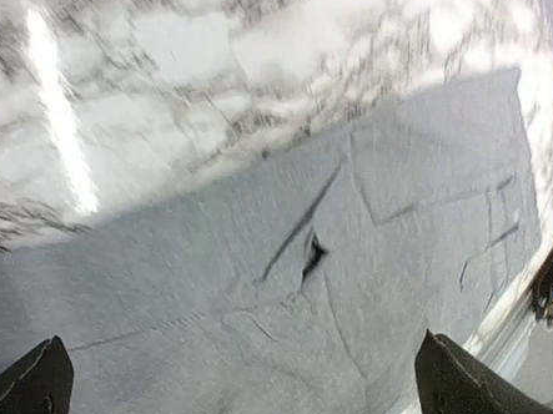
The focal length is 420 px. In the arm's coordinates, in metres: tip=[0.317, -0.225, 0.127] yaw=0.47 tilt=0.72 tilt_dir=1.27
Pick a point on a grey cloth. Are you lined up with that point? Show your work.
Grey cloth: at (261, 303)
Going straight down, the gripper lands at: (127, 279)
Gap right in the image ≈ 0.076 m
Gap up in the image ≈ -0.024 m
Image right, in the arm's axes = (cos(yaw), sin(yaw)) = (cos(0.47), sin(0.47)) = (0.892, 0.453)
Image up, in the arm's axes = (-sin(yaw), cos(yaw)) = (-0.453, 0.892)
Move = gap right * image right + gap up * image up = 0.076 * (0.892, 0.453) + (-0.024) * (-0.453, 0.892) = (0.079, 0.013) m
Goal = tip + move = (0.317, -0.225) + (0.079, 0.013) = (0.396, -0.212) m
Distance to move = sqrt(0.079^2 + 0.013^2) = 0.080 m
Lined up (within 0.02 m)? 0.080 >= 0.02, so no
